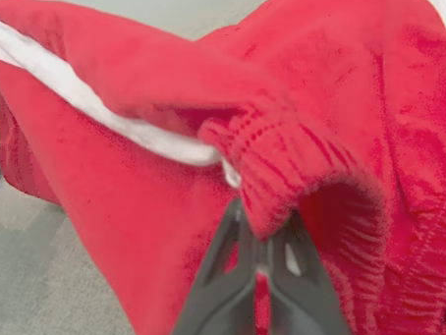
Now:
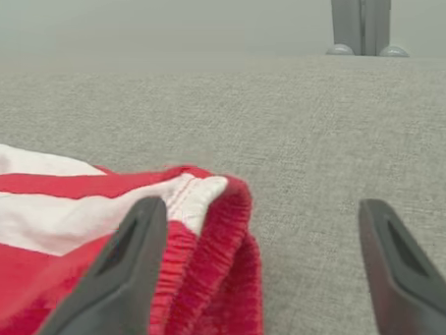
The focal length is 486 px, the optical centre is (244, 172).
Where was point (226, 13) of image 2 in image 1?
out of view
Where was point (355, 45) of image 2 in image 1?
out of view
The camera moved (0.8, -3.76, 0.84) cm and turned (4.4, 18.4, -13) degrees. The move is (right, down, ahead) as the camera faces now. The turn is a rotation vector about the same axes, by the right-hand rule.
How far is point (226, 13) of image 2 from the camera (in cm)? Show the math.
In image 1: out of view, so can't triangulate
Estimated depth ≈ 68.5 cm
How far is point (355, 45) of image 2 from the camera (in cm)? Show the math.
In image 1: out of view, so can't triangulate
Estimated depth ≈ 65.5 cm
